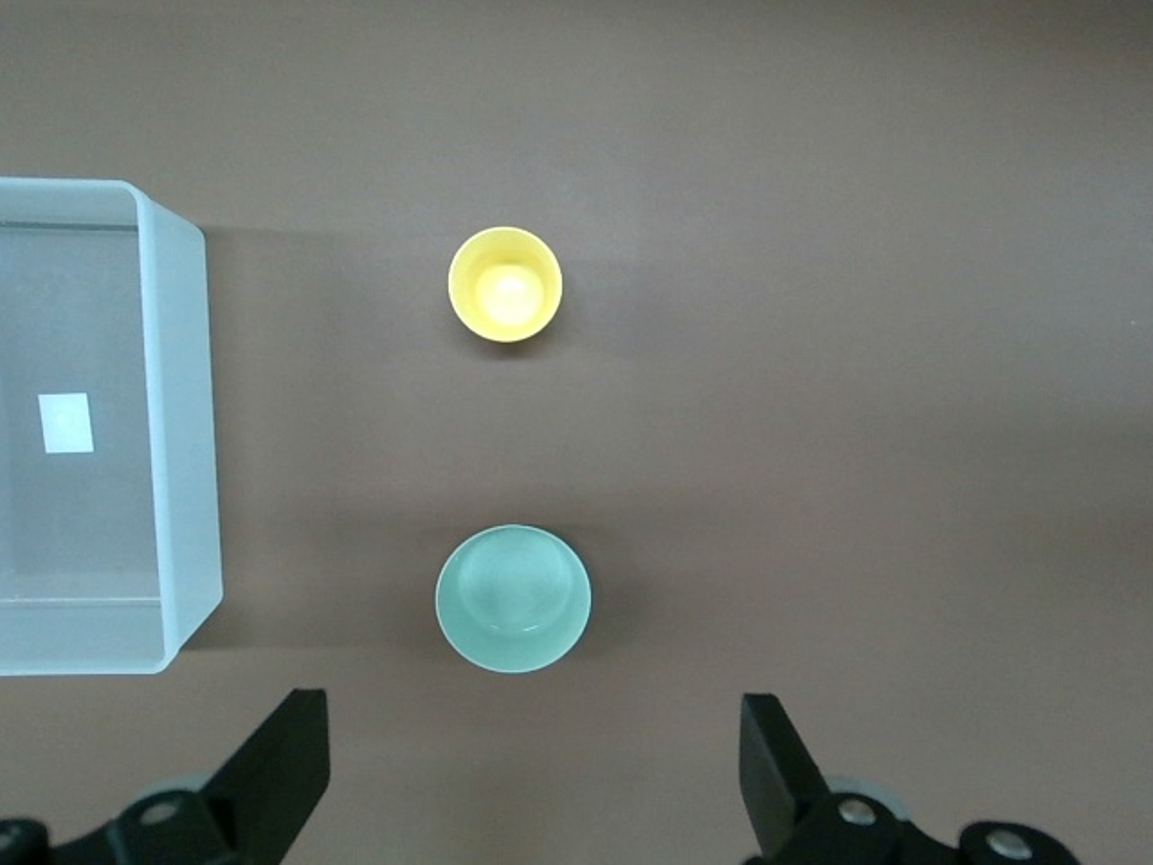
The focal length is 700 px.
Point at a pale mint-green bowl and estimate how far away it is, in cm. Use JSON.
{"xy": [514, 593], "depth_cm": 58.7}
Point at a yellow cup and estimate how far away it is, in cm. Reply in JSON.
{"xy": [507, 271], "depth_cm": 54.6}
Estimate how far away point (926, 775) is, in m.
0.637
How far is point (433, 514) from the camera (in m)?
0.572
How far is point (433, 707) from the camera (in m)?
0.595
